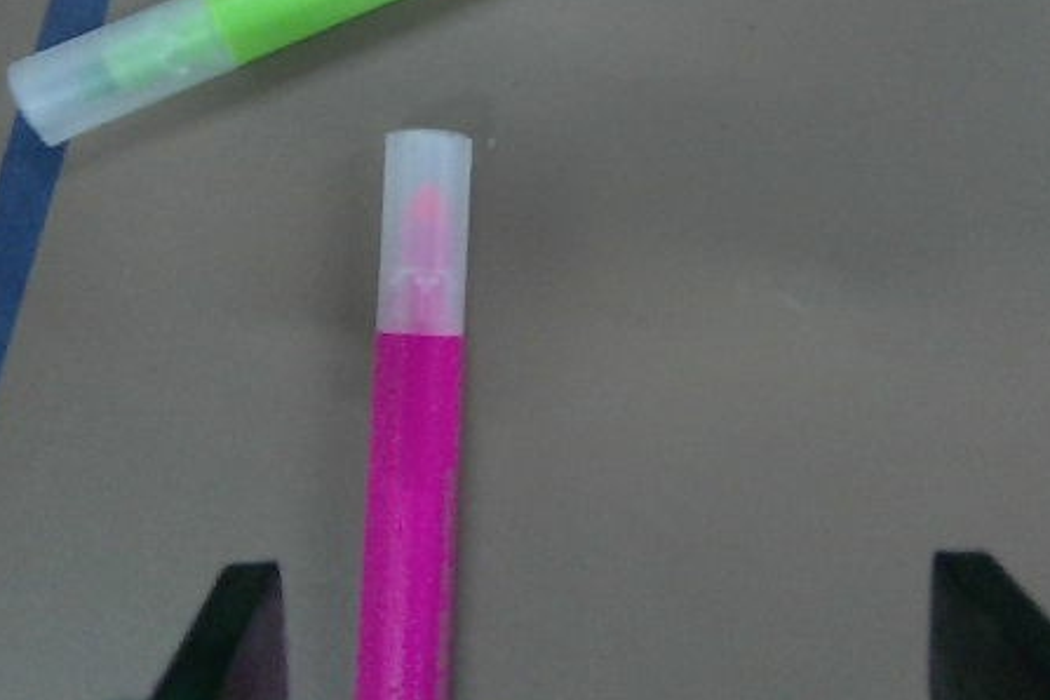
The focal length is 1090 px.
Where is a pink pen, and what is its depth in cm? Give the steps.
Position in the image: (423, 252)
Edge pixels: (371, 442), (458, 447)
Apparent size = √((458 − 371)² + (447 − 442)²) = 87 px
Real size ≈ 1.5 cm
Depth = focal length × real size / apparent size = 1090 × 1.5 / 87 = 18.8 cm
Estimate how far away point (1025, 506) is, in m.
0.205
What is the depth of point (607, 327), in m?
0.201
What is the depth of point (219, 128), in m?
0.197
